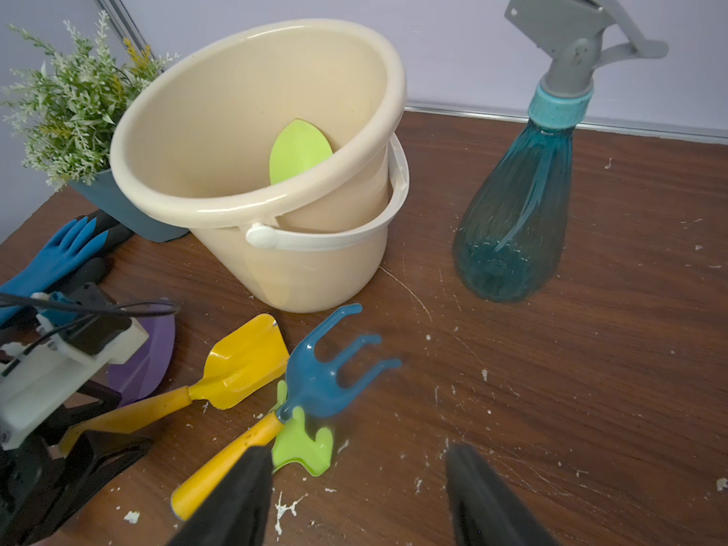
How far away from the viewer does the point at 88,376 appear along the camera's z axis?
20.3 cm

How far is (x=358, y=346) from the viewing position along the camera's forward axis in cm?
32.1

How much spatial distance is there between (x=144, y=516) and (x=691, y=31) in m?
0.694

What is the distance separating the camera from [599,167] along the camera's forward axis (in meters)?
0.431

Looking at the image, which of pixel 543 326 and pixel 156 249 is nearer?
pixel 543 326

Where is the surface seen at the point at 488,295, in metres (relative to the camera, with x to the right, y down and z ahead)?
(0.119, 0.021, 0.319)

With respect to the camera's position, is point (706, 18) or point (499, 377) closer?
point (499, 377)

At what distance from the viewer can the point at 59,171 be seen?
309mm

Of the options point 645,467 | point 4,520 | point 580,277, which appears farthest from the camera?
point 580,277

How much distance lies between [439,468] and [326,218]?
0.682 ft

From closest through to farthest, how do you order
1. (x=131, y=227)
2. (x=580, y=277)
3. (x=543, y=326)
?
(x=543, y=326) → (x=580, y=277) → (x=131, y=227)

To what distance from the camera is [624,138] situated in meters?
0.454

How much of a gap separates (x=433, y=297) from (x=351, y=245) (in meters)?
0.144

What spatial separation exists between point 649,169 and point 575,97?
32.4 centimetres

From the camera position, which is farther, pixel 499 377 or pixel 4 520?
pixel 499 377

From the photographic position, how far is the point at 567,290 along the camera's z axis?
0.340 metres

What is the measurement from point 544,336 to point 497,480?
0.276m

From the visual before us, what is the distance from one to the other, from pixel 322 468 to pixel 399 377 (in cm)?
10.0

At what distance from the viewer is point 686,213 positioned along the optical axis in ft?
1.241

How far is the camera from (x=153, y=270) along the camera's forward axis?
16.35 inches

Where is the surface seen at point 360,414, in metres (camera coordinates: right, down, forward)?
(-0.004, 0.121, 0.293)

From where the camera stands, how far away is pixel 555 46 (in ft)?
0.593

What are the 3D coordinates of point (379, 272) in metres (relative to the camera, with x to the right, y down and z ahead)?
(0.017, 0.000, 0.375)
